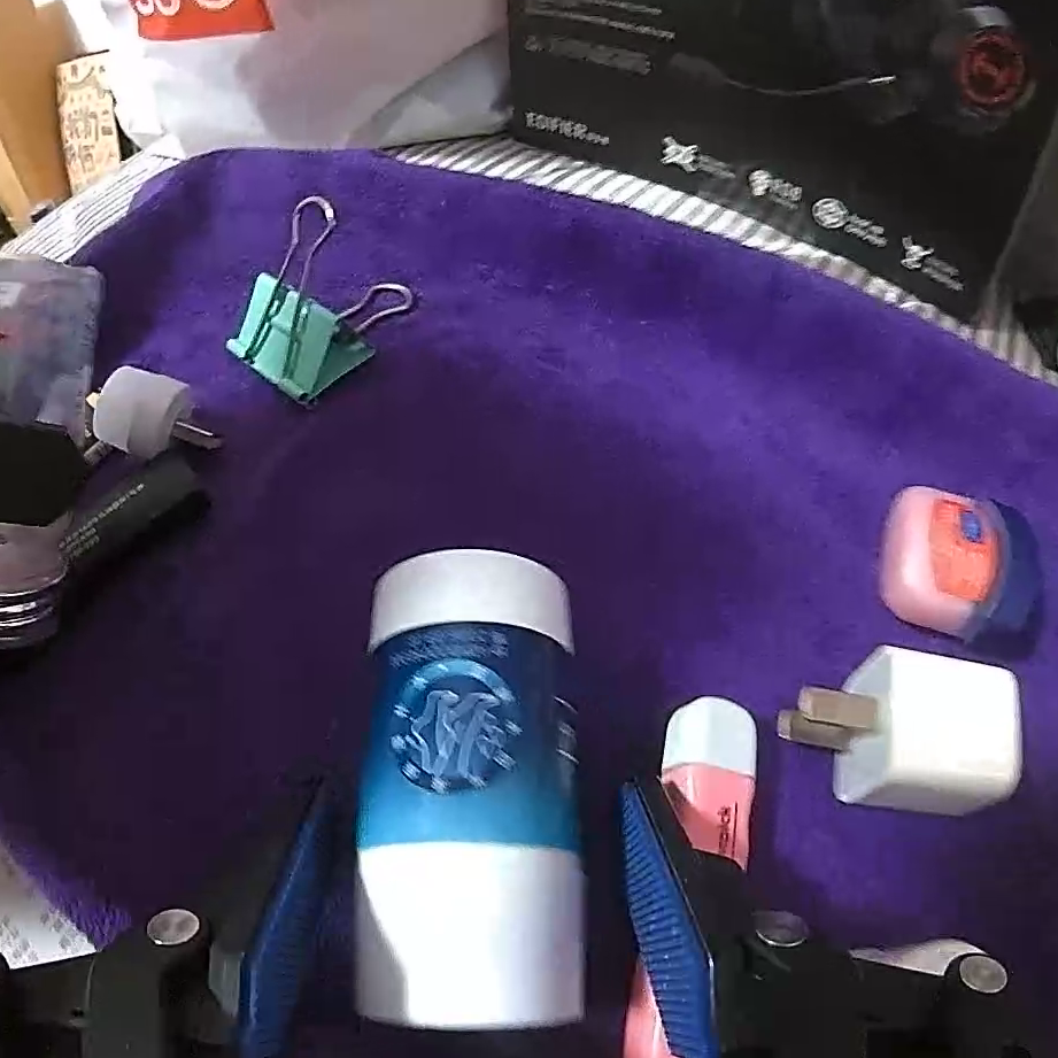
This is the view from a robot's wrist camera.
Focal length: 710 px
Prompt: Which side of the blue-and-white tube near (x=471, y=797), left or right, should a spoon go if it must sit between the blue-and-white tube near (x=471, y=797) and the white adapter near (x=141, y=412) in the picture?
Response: Left.

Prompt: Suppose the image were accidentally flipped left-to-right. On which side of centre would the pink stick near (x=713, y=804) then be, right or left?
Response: Left.

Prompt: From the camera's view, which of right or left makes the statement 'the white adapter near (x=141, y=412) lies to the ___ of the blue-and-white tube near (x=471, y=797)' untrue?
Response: Right.

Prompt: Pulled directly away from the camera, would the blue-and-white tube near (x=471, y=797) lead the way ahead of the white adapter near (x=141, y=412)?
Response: No.

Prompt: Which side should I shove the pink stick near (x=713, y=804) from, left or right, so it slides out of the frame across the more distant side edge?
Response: Right.

